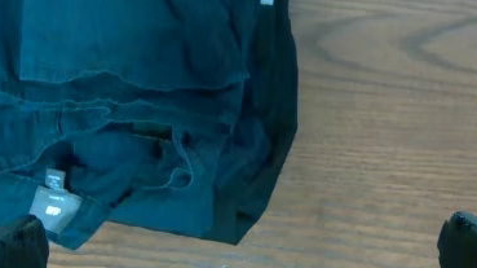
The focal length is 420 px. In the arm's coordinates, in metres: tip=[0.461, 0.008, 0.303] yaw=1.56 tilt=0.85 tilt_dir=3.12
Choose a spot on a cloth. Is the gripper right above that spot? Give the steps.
Cloth: pixel (119, 82)
Where the gripper would land: (235, 254)
Gap right in the picture: about -0.091 m
Gap up in the picture: about 0.119 m
Picture right, in the arm's axes = (cos(yaw), sin(yaw)) = (cos(1.56), sin(1.56)) = (0.011, 1.000)
Picture up, in the arm's axes = (-sin(yaw), cos(yaw)) = (-1.000, 0.011)
Move = gap right * picture right + gap up * picture up = -0.091 * (0.011, 1.000) + 0.119 * (-1.000, 0.011) = (-0.120, -0.090) m
Goal = tip + move = (0.461, 0.008) + (-0.120, -0.090) = (0.341, -0.082) m
Length of the move = sqrt((-0.120)^2 + (-0.090)^2) = 0.150 m
Lined up (within 0.02 m)? 0.150 >= 0.02, so no
